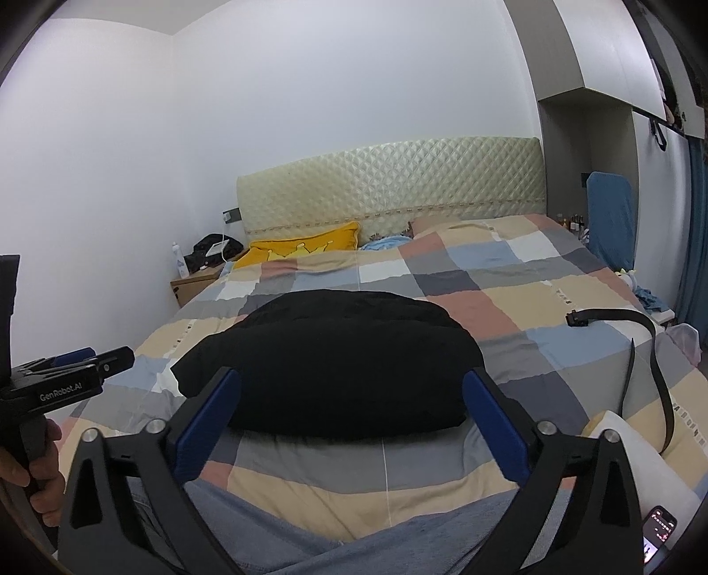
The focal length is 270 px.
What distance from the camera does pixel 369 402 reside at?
1.127 ft

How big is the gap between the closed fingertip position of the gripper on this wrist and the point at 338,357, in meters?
0.257

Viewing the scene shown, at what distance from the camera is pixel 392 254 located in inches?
44.89

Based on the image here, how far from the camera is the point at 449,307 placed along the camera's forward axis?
714mm

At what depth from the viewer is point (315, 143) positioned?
1.352m

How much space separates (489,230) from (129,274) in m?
1.817

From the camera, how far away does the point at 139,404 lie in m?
0.498

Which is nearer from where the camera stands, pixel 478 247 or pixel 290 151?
pixel 478 247

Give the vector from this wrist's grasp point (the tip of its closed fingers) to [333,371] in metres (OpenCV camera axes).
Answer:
(-0.025, 0.075, 0.238)

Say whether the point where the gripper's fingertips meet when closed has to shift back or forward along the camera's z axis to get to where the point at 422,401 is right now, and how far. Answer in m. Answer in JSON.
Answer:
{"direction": "forward", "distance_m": 0.204}

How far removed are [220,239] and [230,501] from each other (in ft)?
5.667

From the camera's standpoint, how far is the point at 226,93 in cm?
125.2

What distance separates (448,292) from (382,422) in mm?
537

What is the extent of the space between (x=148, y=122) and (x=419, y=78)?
1662 millimetres

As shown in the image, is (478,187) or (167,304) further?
(167,304)

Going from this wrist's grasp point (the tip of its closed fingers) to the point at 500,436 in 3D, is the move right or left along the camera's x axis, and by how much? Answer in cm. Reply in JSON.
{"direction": "right", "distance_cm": 5.1}

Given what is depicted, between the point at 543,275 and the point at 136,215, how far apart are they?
1.979 meters

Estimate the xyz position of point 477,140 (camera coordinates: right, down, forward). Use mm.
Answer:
(643, -762, 1118)

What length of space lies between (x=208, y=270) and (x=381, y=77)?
1.476 m

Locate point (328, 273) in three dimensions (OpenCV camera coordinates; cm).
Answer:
(-8.7, -7.1, 108.9)

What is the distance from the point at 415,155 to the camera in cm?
122.6

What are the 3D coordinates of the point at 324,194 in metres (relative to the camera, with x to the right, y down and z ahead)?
(-0.139, -0.517, 1.386)

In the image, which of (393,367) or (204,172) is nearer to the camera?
(393,367)

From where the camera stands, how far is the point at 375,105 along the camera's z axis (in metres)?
1.206

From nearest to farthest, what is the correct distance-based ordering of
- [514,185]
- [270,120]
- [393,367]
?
[393,367], [514,185], [270,120]

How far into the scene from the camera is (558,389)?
0.370m

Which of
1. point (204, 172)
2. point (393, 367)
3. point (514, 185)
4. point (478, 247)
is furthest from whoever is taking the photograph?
point (204, 172)
